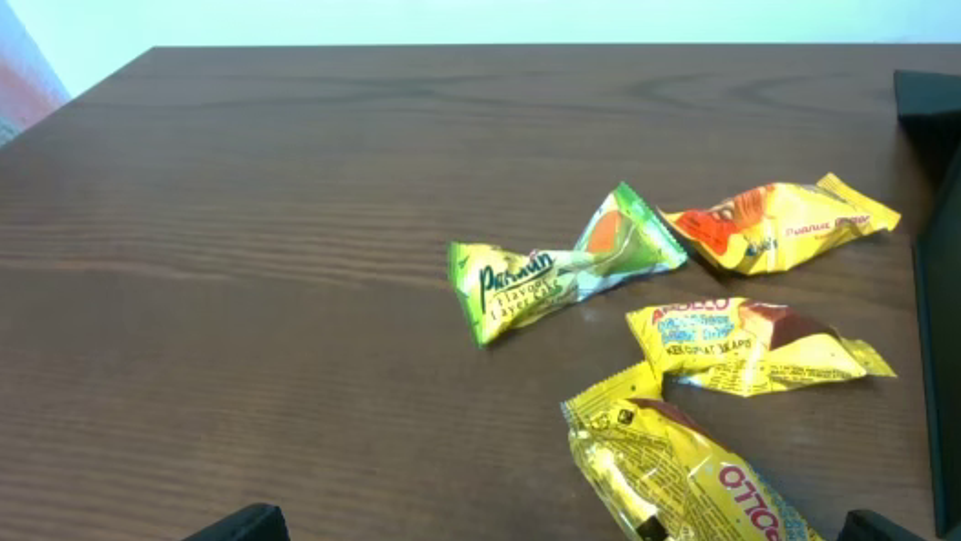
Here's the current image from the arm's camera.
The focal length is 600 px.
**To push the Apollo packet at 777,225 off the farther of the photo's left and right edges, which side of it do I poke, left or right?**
Right.

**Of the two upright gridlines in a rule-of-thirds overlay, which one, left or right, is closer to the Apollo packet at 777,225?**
Right.

